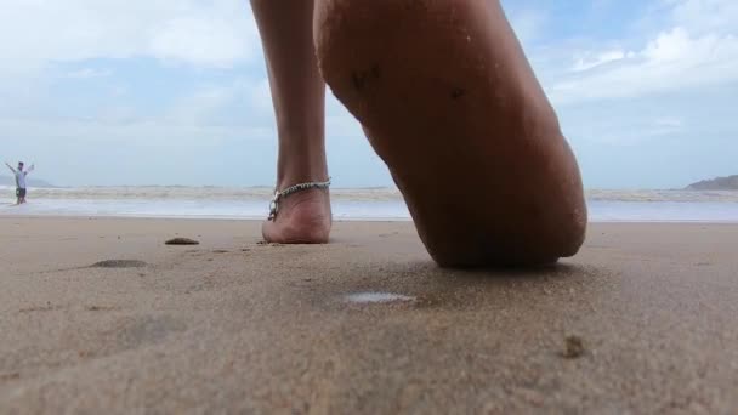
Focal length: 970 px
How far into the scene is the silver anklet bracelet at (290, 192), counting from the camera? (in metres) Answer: 0.996
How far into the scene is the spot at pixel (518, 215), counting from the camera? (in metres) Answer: 0.624
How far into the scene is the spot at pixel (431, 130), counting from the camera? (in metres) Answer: 0.584
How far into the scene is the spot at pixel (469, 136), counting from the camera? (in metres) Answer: 0.585
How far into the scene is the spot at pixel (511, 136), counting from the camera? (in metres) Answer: 0.588
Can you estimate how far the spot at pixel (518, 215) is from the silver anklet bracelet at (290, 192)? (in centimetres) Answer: 41.3
